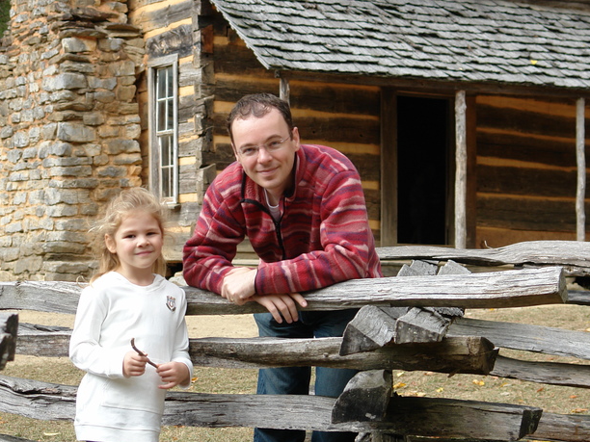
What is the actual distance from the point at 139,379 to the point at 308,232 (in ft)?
3.09

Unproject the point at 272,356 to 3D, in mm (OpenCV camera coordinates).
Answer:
(-90, 537, 4152)

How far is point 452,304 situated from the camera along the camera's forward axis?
3.67 metres

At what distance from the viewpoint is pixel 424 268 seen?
173 inches

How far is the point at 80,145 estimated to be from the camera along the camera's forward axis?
45.8 ft

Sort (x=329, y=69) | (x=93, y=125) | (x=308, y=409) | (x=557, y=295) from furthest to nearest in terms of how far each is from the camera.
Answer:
(x=93, y=125)
(x=329, y=69)
(x=308, y=409)
(x=557, y=295)

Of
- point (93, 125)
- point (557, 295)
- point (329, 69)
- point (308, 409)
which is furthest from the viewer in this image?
point (93, 125)

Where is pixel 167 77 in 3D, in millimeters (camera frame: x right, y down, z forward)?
(-1693, -1903, 13730)

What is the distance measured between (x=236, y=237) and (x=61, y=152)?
1003cm

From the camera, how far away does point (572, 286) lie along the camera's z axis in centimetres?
1358

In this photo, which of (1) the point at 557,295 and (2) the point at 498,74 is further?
(2) the point at 498,74

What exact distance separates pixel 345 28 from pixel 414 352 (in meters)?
8.88

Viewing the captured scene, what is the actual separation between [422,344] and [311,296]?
0.48m

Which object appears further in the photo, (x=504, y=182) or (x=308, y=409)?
(x=504, y=182)

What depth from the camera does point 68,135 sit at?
45.2 ft

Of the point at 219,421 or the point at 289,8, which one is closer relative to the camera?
the point at 219,421

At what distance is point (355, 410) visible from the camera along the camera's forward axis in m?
3.88

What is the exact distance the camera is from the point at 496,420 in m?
4.03

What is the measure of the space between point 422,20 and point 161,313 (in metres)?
10.1

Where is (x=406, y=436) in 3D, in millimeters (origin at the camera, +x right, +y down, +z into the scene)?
(437, 846, 4141)

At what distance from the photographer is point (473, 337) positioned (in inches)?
147

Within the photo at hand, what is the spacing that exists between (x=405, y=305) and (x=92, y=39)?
1100 cm

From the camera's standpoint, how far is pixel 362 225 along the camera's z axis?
398 cm
